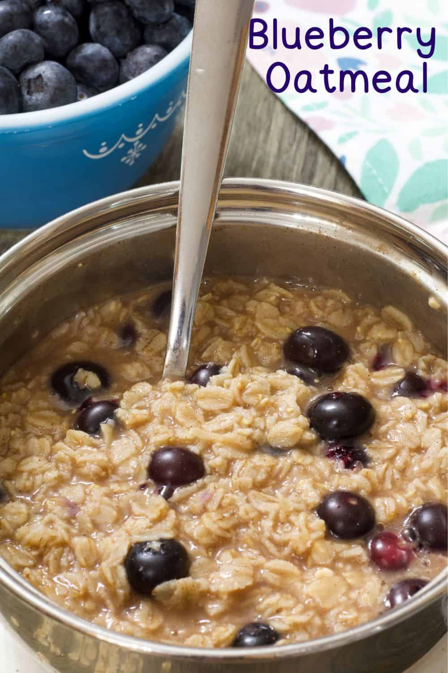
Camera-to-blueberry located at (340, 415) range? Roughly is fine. 13 inches
